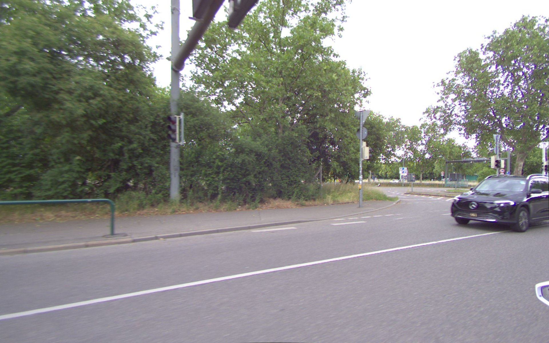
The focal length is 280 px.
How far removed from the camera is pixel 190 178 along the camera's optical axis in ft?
37.2

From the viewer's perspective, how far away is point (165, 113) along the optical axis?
35.4 ft

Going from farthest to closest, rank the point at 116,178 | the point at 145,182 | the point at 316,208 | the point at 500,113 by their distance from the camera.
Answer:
the point at 500,113 > the point at 316,208 > the point at 145,182 > the point at 116,178

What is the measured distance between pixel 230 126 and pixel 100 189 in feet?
17.0

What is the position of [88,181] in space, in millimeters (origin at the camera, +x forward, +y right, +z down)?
(11347, -7590, 307)

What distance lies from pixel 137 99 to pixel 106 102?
153 centimetres

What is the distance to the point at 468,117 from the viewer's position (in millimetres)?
28210

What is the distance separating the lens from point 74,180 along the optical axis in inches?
371

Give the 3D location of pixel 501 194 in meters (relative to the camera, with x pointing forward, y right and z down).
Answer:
(8.90, 7.12, 0.64)

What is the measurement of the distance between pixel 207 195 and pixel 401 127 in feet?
169

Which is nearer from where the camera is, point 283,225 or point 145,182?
point 283,225

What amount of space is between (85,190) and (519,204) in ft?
46.3

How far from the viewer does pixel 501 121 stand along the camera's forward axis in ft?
104

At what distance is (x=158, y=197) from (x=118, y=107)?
3.34m

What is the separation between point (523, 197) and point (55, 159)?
49.1ft

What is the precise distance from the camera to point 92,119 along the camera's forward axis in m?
9.03

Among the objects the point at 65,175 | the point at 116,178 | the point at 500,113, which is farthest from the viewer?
the point at 500,113

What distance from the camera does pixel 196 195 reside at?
38.7 ft

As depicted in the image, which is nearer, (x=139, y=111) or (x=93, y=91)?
(x=93, y=91)

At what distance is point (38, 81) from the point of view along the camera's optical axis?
284 inches

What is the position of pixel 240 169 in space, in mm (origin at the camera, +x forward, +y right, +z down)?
(12011, -1544, -184)

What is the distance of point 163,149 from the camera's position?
37.0 ft

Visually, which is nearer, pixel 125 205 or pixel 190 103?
pixel 125 205
